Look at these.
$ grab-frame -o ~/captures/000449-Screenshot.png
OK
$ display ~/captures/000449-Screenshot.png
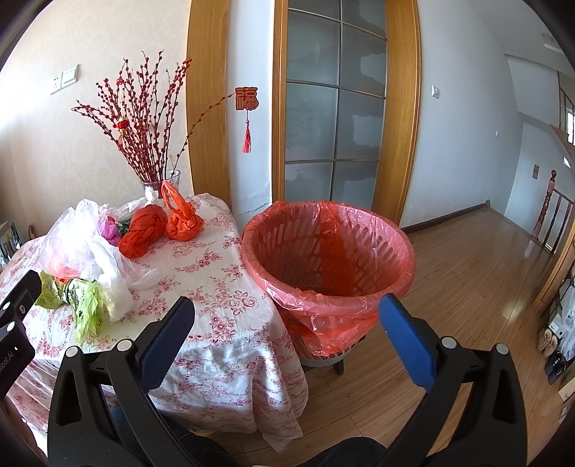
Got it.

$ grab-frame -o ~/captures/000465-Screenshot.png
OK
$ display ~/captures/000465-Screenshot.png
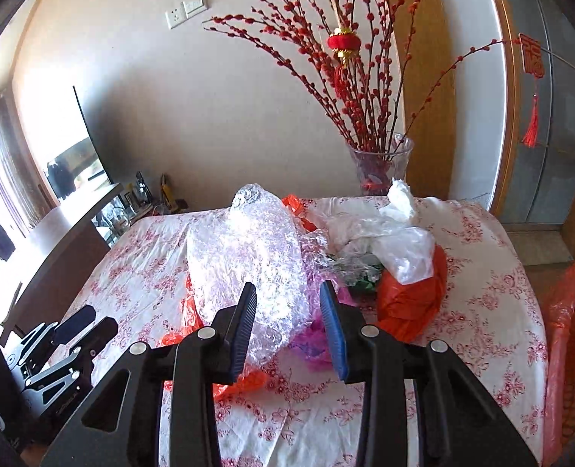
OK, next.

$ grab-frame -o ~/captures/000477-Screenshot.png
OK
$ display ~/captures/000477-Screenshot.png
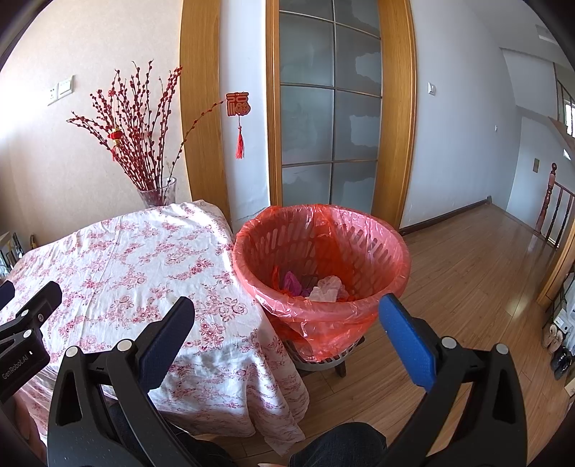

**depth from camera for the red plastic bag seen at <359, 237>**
That's 43.8cm.

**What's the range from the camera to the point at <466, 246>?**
Looks like 152.1cm.

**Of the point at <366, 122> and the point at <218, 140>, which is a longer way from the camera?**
Looks like the point at <366, 122>.

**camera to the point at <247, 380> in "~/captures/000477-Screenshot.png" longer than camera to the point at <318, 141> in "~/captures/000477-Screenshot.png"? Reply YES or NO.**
NO

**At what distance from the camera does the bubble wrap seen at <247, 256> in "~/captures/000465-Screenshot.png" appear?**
19.1cm.

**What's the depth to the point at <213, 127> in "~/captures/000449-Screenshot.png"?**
The camera is 77.4cm from the point at <213, 127> in "~/captures/000449-Screenshot.png".

